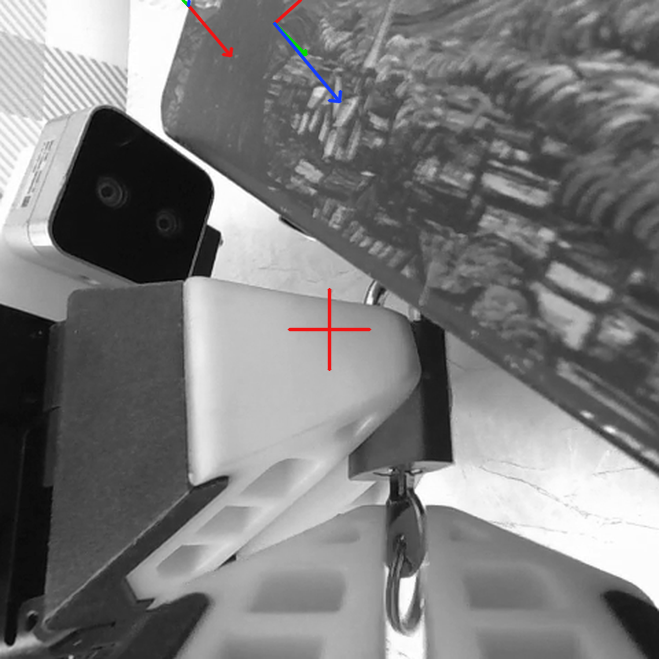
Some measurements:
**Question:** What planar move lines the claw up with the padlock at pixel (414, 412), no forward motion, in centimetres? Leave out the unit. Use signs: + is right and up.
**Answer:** 0, 2

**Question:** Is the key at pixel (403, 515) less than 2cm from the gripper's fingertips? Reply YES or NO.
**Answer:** YES

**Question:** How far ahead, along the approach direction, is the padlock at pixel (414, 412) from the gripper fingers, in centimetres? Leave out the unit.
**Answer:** 1

